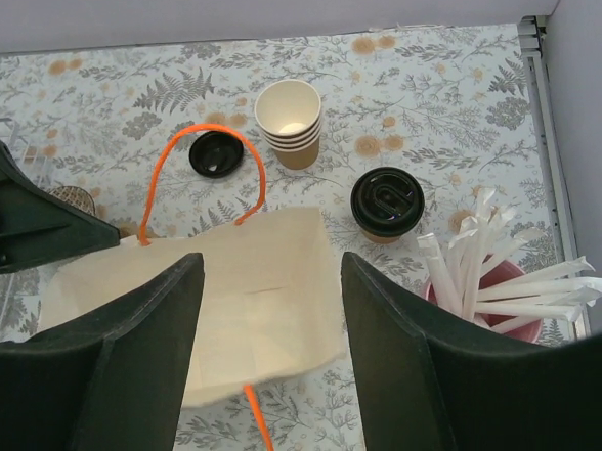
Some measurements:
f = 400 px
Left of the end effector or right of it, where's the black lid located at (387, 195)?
right
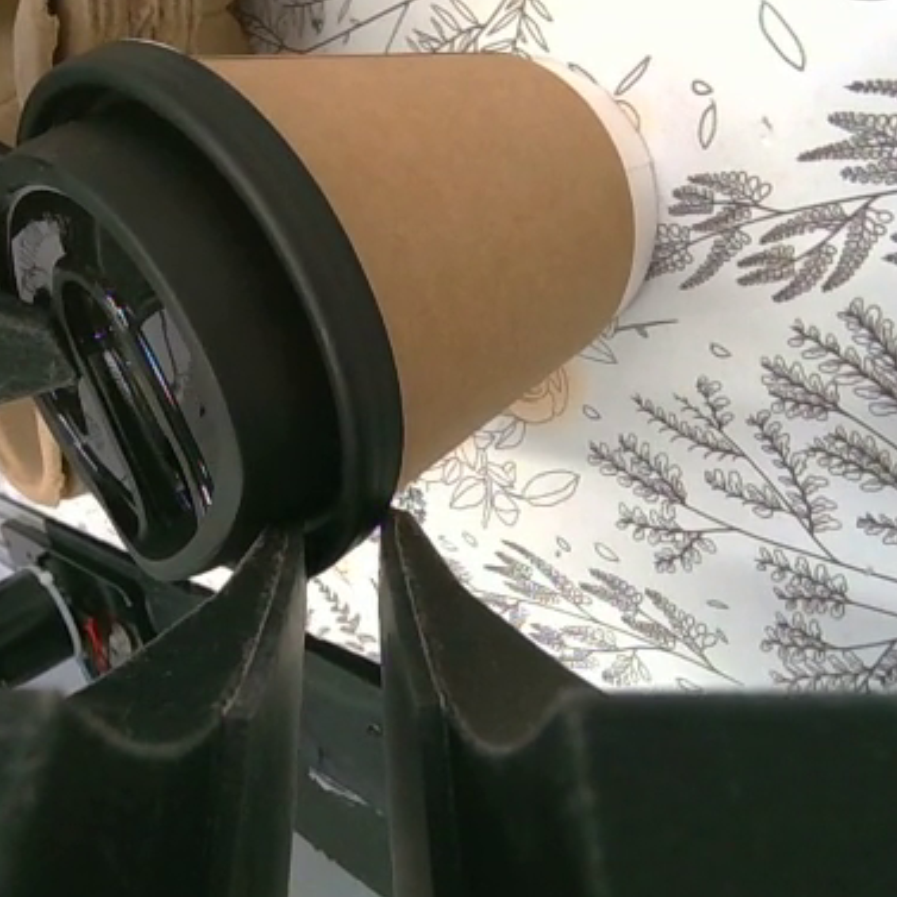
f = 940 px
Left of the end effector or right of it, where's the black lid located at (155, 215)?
left
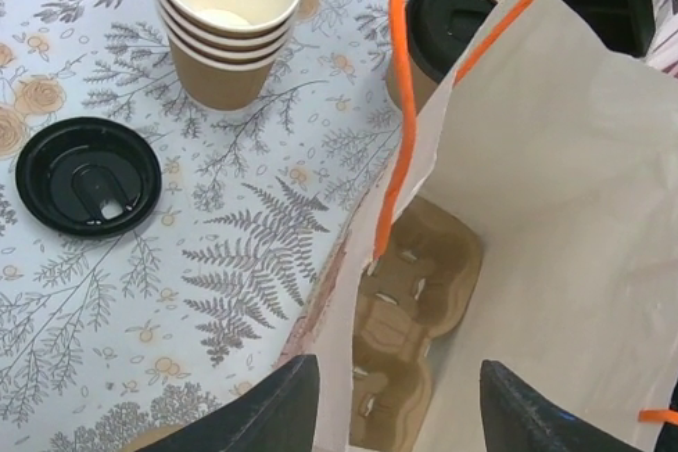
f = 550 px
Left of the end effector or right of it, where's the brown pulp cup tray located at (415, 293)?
right
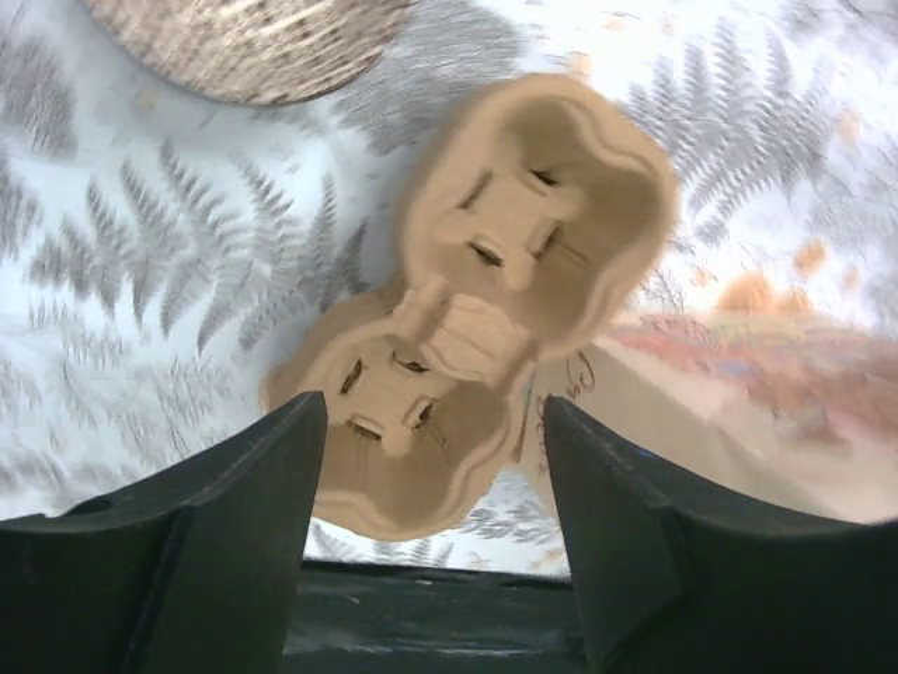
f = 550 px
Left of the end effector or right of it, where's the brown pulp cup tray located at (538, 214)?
right
